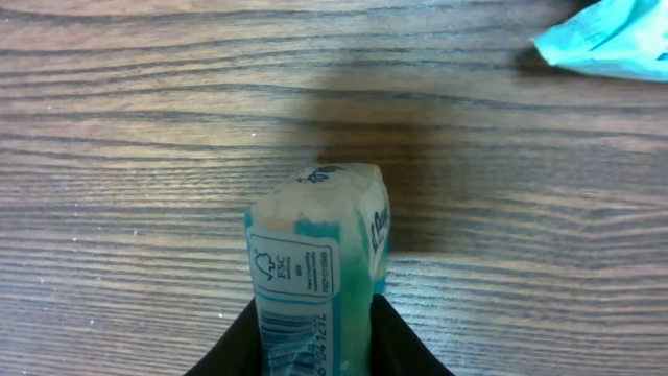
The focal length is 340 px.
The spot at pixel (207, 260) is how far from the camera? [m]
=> about 0.126 meters
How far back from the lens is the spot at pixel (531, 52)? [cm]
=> about 9.4 centimeters
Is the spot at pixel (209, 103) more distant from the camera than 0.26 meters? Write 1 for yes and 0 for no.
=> 0
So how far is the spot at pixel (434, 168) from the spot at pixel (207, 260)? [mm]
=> about 88 millimeters
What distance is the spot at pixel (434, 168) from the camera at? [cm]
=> about 10.6 centimeters
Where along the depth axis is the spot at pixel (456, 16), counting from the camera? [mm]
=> about 94 millimeters
